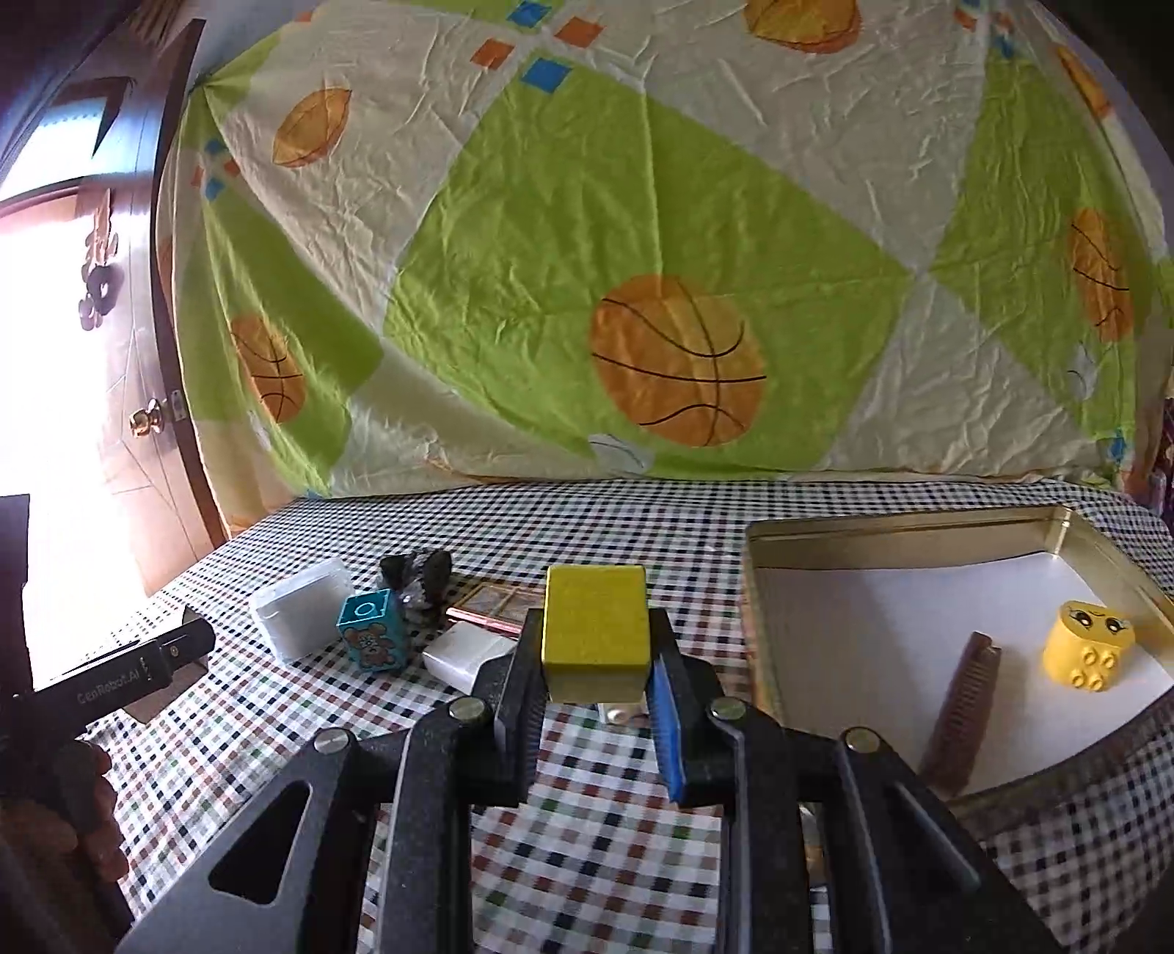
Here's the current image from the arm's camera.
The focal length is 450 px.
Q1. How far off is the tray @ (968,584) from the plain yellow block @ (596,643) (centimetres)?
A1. 28.8 centimetres

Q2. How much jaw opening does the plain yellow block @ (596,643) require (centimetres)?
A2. 2.4 centimetres

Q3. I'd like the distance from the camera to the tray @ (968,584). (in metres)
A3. 0.225 metres

